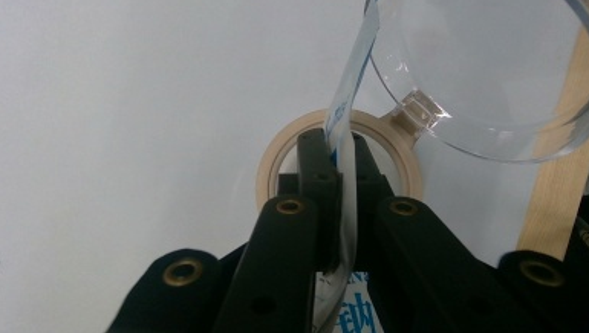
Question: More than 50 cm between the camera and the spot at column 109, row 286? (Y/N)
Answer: N.

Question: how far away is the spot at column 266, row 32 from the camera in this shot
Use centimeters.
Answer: Somewhere near 26.8 cm.

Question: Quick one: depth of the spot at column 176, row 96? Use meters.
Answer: Close to 0.271 m.

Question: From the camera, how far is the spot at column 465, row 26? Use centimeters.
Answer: The camera is 25.4 cm from the spot at column 465, row 26.

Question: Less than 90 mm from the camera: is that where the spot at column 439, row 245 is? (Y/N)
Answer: Y.

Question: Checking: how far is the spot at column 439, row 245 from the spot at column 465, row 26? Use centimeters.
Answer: About 25.0 cm apart.

